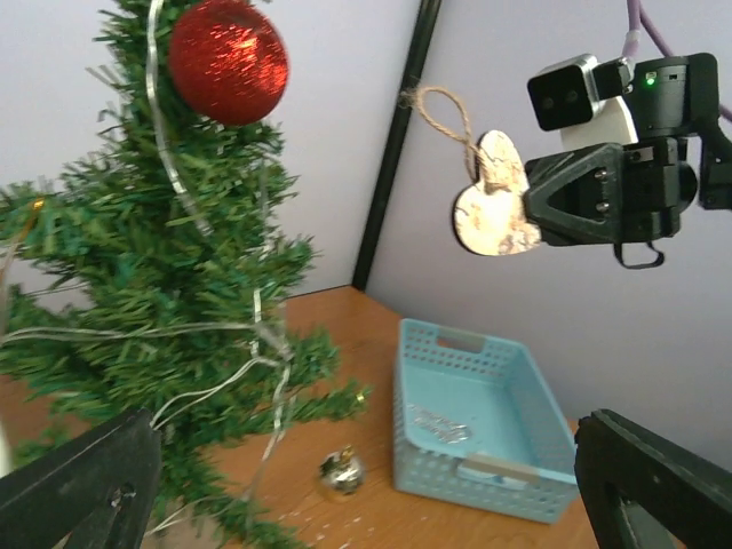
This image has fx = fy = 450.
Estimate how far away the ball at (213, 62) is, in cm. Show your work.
Physical size: about 4.8 cm
Edges: (168, 62), (287, 62)
Apparent size = 287 - 168 = 119 px
Depth = focal length * physical size / apparent size = 450 * 4.8 / 119 = 18.2 cm
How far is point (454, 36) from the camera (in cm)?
85.1
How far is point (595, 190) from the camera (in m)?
0.296
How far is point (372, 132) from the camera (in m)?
0.915
